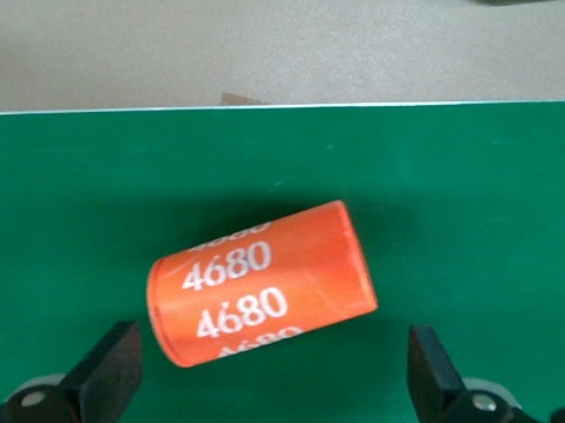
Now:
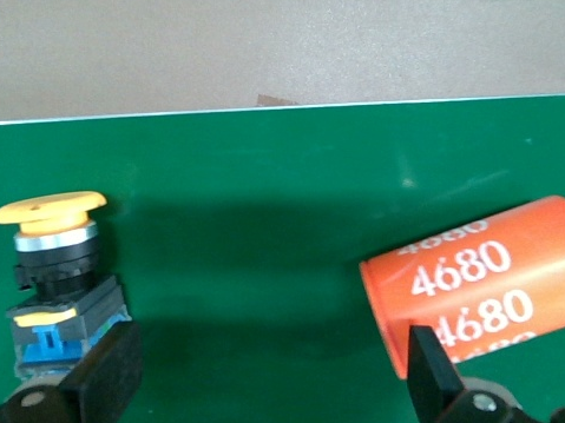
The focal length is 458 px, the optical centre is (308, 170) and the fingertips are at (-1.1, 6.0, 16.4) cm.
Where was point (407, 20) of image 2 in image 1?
[368, 24]
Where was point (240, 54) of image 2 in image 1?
[205, 53]
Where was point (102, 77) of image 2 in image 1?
[71, 71]
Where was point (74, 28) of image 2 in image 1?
[45, 24]
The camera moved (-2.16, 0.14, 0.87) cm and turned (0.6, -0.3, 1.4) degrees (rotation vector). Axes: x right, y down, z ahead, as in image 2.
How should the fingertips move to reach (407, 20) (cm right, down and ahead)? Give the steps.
Same point in image 1: (368, 24)
Lens distortion: small
With the camera's turn undone = (368, 24) rotated by (-0.6, 0.3, -1.4) degrees = (367, 28)
Shift in x = 367 − 407 = -40 px
Pixels from centre = 367 − 308 = 59 px
Depth = (focal length × move right − pixels from centre × move ahead) / shift = (458 × (-2.16) − 59 × 0.87) / (-40) = (-989.28 − 51.33) / (-40) = -1040.61 / (-40) = 26.0 cm
Right of the camera = (x − centre x) × depth / focal length = (407 − 308) × 26.0 / 458 = 5.6 cm
Down from the camera = (y − centre y) × depth / focal length = (20 − 170) × 26.0 / 458 = -8.5 cm
From the fingertips = (right, down, depth) − fingertips = (5.6, -8.5, 26.0) − (-1.1, 6.0, 16.4) = (6.7, -14.5, 9.6) cm
Between the fingers? no
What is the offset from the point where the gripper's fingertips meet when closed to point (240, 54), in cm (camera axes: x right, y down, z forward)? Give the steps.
Same point in image 1: (205, 53)
Lens distortion: small
With the camera's turn undone = (205, 53) rotated by (-0.6, 0.3, -1.4) degrees = (205, 61)
Shift in x = 205 − 240 = -35 px
Pixels from centre = 205 − 308 = -103 px
Depth = (focal length × move right − pixels from centre × move ahead) / shift = (458 × (-2.16) − (-103) × 0.87) / (-35) = (-989.28 − (-89.61)) / (-35) = -899.67 / (-35) = 25.7 cm
Right of the camera = (x − centre x) × depth / focal length = (240 − 308) × 25.7 / 458 = -3.8 cm
Down from the camera = (y − centre y) × depth / focal length = (54 − 170) × 25.7 / 458 = -6.5 cm
From the fingertips = (right, down, depth) − fingertips = (-3.8, -6.5, 25.7) − (-1.1, 6.0, 16.4) = (-2.7, -12.5, 9.3) cm
Between the fingers? no
